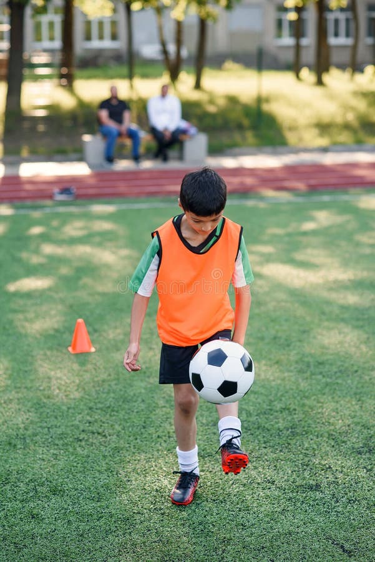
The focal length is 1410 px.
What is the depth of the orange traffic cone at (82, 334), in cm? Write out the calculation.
Edges: (81, 318), (81, 353)
Real span ≈ 25.6 cm
Span in pixels = 353 − 318 = 35 px
Depth = focal length × real span ÷ span in pixels = 1410 × 25.6 ÷ 35 = 1031.3 cm
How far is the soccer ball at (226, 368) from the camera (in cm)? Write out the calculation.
Edges: (188, 372), (254, 372)
Real span ≈ 28.8 cm
Span in pixels = 254 − 188 = 66 px
Depth = focal length × real span ÷ span in pixels = 1410 × 28.8 ÷ 66 = 615.3 cm
